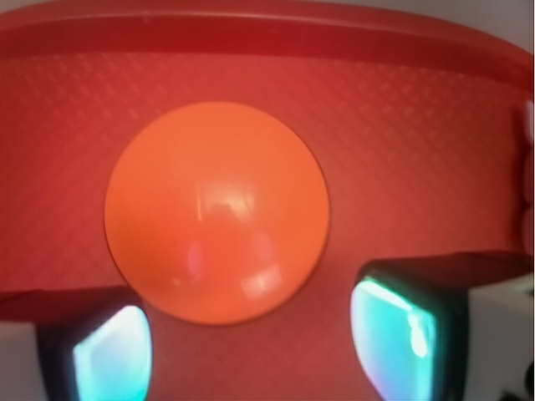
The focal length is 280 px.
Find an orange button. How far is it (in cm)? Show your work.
Location: (217, 208)
Edge pixels: (104, 213), (328, 213)
Size in pixels = 328 - 104 = 224 px
True size ≈ 7.0 cm
Depth = focal length · true size / size in pixels = 280 · 7.0 / 224 = 8.8 cm
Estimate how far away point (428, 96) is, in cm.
13.2
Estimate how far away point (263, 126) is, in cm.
8.9
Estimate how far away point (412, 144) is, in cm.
12.9
